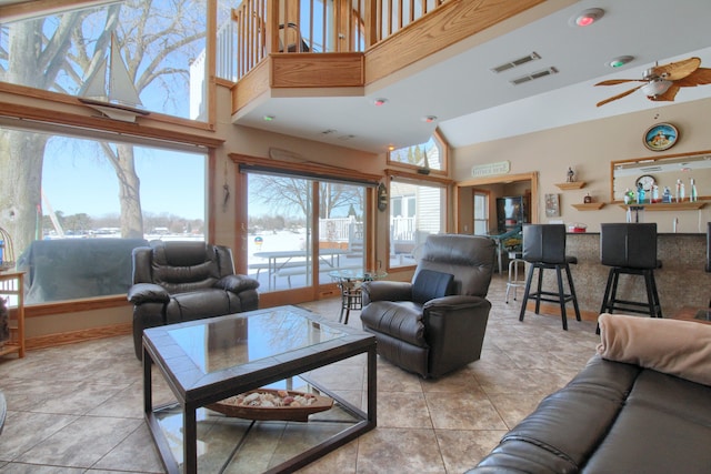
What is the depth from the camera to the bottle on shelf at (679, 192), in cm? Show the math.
Edge pixels: (679, 179), (679, 202)
Actual size across the view ≈ 31.6 cm
Apparent size = 202 - 179 = 23 px
Focal length ≈ 330 px
Distance = focal length * actual size / apparent size = 330 * 31.6 / 23 = 453.4 cm
